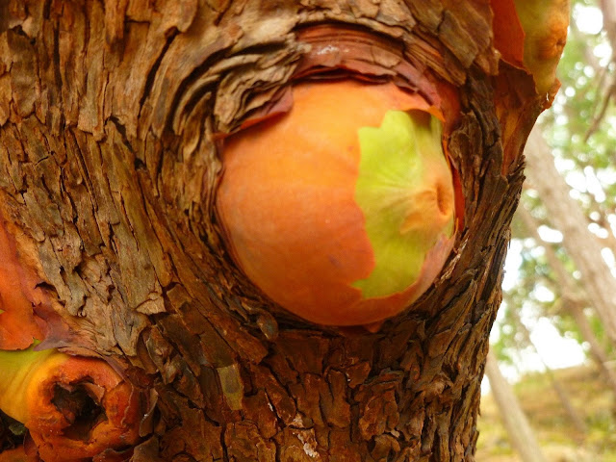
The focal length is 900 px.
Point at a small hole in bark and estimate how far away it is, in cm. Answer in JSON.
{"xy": [78, 411], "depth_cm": 36.7}
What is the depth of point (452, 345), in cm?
35.7
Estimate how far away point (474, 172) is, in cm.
32.8
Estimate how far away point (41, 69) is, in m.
0.345
